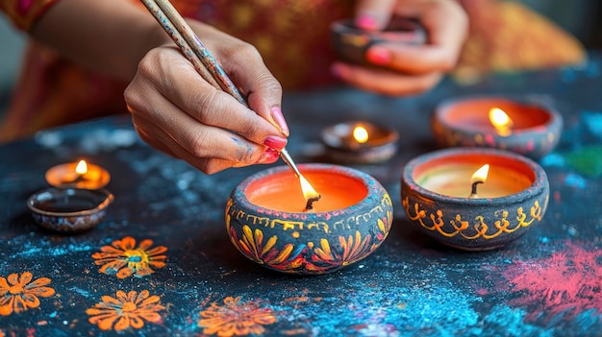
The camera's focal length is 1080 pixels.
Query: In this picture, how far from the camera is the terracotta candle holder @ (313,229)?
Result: Approx. 60.5 cm.
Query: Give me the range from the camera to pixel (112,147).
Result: Approx. 84.0 cm.
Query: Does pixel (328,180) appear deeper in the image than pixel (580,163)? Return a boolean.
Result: False
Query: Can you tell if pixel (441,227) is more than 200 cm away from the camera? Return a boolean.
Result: False
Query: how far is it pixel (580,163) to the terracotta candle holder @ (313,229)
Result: Approx. 28.0 cm.
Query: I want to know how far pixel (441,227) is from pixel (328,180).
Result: Approx. 8.2 cm.
